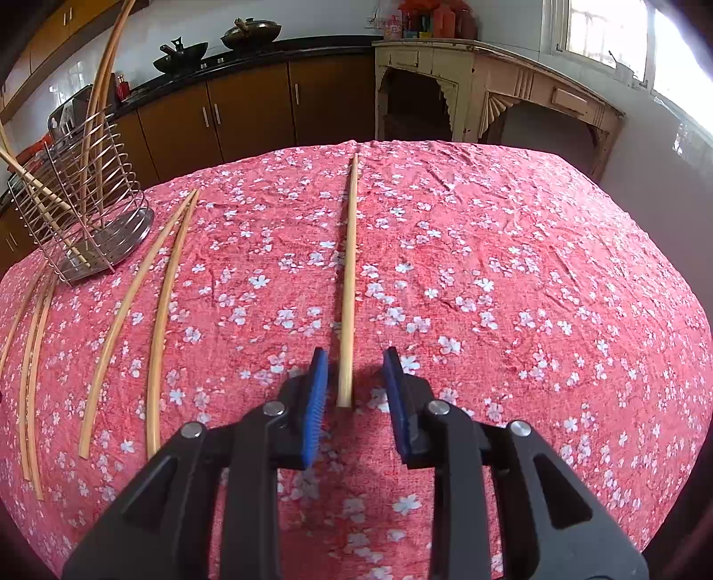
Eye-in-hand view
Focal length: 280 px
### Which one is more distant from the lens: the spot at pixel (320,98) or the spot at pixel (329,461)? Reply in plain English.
When the spot at pixel (320,98) and the spot at pixel (329,461) are compared by camera distance, the farther is the spot at pixel (320,98).

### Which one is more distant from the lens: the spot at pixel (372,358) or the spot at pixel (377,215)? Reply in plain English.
When the spot at pixel (372,358) and the spot at pixel (377,215) are compared by camera distance, the farther is the spot at pixel (377,215).

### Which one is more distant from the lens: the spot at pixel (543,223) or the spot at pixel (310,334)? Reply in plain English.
When the spot at pixel (543,223) and the spot at pixel (310,334) are compared by camera distance, the farther is the spot at pixel (543,223).

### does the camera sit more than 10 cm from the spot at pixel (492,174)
Yes

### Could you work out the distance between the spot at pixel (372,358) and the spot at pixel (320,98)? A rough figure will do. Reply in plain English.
The spot at pixel (372,358) and the spot at pixel (320,98) are 129 cm apart.

